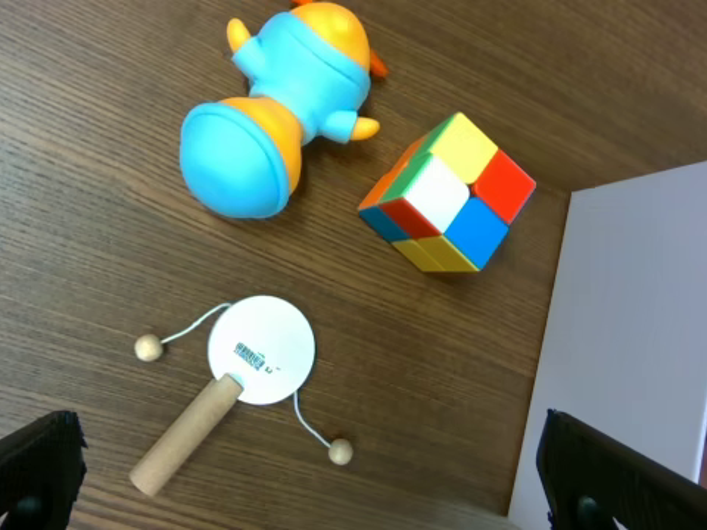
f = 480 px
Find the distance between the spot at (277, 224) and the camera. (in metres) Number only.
0.233
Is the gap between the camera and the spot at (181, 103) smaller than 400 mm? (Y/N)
Y
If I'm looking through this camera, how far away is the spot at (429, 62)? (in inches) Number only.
10.5
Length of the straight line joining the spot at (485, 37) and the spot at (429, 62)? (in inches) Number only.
1.6
